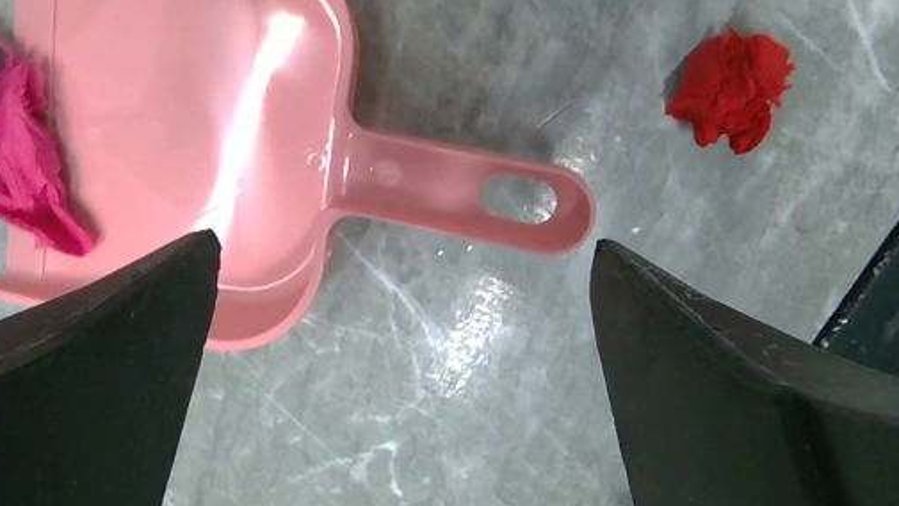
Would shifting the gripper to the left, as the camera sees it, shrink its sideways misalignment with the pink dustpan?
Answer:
yes
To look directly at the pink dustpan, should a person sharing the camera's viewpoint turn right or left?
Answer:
left
